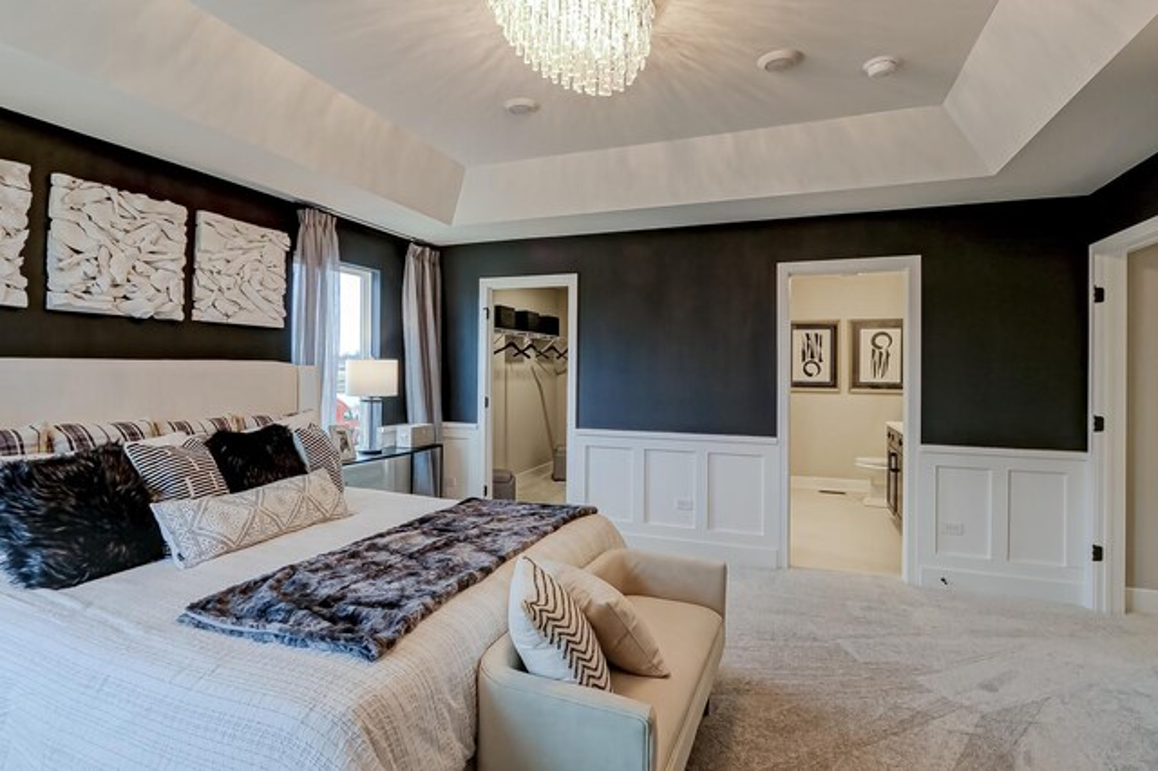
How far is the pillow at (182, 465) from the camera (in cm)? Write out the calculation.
Edge pixels: (124, 445), (229, 492)
Actual size ≈ 43.6 cm
Size in pixels = sqrt((229 - 124)^2 + (492 - 445)^2) = 115 px
Focal length ≈ 610 px
Distance = focal length * actual size / size in pixels = 610 * 43.6 / 115 = 231.3 cm
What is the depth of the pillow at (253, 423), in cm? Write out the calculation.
Edge pixels: (235, 423), (274, 422)
Actual size ≈ 20.1 cm
Size in pixels = sqrt((274 - 235)^2 + (423 - 422)^2) = 39 px
Distance = focal length * actual size / size in pixels = 610 * 20.1 / 39 = 314.4 cm
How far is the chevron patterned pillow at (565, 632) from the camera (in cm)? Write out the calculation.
Edge pixels: (521, 556), (587, 687)
Actual size ≈ 37.3 cm
Size in pixels = sqrt((587 - 521)^2 + (687 - 556)^2) = 147 px
Distance = focal length * actual size / size in pixels = 610 * 37.3 / 147 = 154.8 cm
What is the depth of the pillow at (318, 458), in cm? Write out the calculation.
Edge pixels: (307, 425), (341, 491)
Actual size ≈ 36.3 cm
Size in pixels = sqrt((341 - 307)^2 + (491 - 425)^2) = 74 px
Distance = focal length * actual size / size in pixels = 610 * 36.3 / 74 = 299.2 cm
